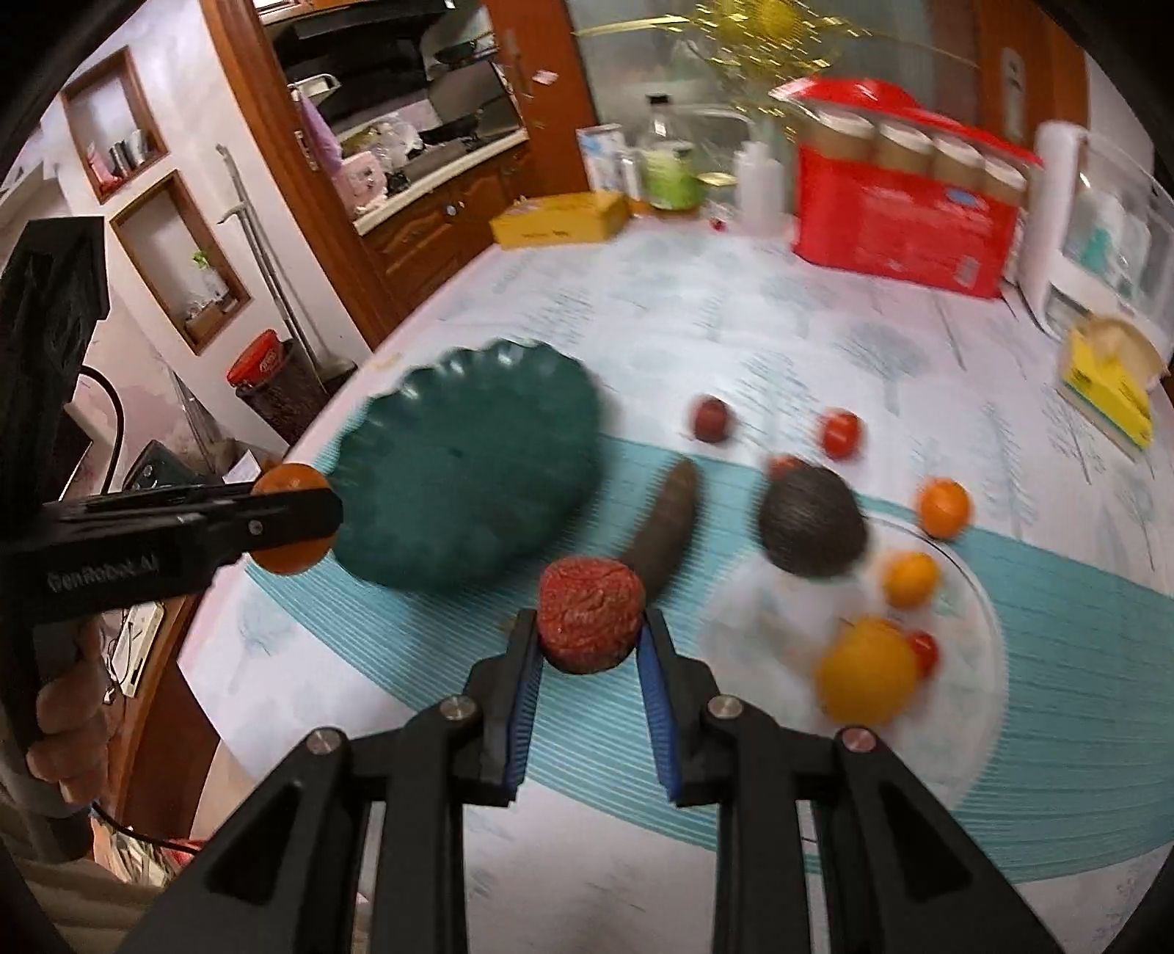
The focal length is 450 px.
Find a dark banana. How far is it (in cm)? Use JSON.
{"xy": [668, 525], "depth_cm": 23.9}
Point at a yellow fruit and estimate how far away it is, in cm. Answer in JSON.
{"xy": [870, 672], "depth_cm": 15.7}
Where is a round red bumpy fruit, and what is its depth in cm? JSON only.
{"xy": [591, 613], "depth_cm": 10.9}
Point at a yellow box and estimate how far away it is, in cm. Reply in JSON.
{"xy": [558, 221], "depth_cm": 51.8}
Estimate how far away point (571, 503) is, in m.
0.29
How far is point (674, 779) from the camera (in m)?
0.06
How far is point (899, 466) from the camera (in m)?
0.26
